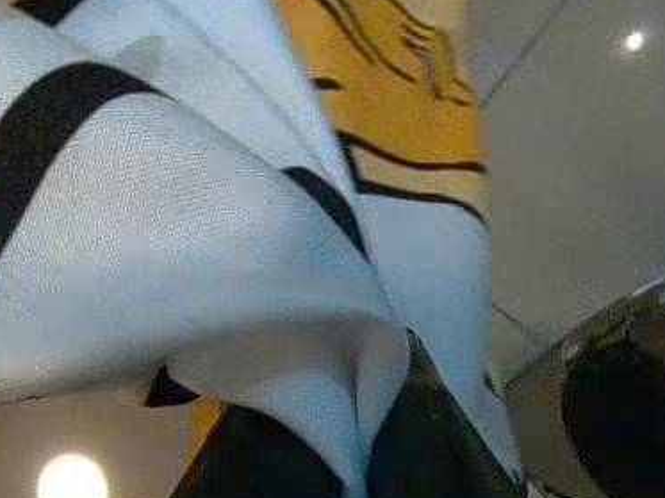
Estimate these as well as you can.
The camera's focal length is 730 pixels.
1. The point at (205,459) and the point at (161,22): which of them is farther from the lens?
the point at (161,22)
2. how far apart the point at (205,459) and the point at (443,423)
(in inches)
around 0.9 inches
3. I want to know how far the point at (54,124) is from the camera. (in inches)
around 2.7 inches
4. Is the point at (129,129) at less than 6 inches from the camera?
yes
5. Let me know the depth of the point at (213,390). (in inches)
around 2.6 inches
6. How far back from the lens is the point at (443,423) (inches)?
around 2.7 inches
7. Quick one: depth of the point at (163,172) (inches)?
around 2.7 inches
8. Find the distance between the point at (163,172) and the point at (161,22). (in inches)
around 2.1 inches
